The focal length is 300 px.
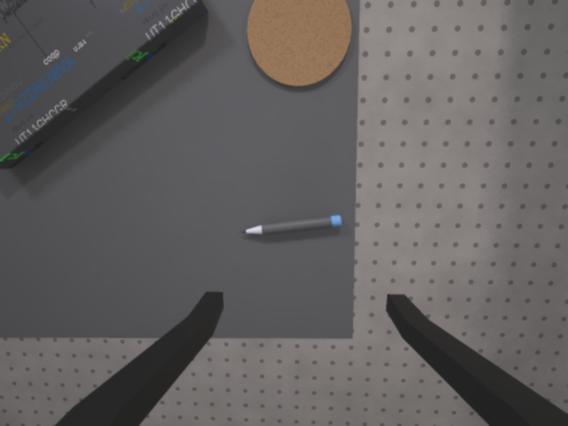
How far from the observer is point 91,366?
1.061ft

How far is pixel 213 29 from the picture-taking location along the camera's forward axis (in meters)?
0.252

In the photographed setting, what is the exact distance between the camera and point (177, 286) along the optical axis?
11.80 inches

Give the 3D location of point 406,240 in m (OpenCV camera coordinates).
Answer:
(0.115, 0.025, 0.281)

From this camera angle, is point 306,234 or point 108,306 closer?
point 306,234

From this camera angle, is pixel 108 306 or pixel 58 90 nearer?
pixel 58 90

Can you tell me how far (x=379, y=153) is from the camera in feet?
0.875

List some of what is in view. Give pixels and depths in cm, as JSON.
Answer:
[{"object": "pen", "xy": [296, 225], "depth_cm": 27.2}, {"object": "coaster", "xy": [298, 38], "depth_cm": 24.7}]

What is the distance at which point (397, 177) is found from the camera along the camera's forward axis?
0.886ft

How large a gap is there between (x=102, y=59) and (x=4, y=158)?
4.92 inches

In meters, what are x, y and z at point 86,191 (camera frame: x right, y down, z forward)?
(-0.188, -0.021, 0.284)

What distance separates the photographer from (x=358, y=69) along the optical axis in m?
0.254

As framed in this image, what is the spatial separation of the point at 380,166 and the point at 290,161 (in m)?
0.081

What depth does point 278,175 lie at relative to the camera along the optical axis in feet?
0.898

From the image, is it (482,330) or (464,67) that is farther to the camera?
(482,330)

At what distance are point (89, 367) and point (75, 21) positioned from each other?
0.333 meters

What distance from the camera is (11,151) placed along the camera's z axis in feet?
0.844

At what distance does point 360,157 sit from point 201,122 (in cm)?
14.6
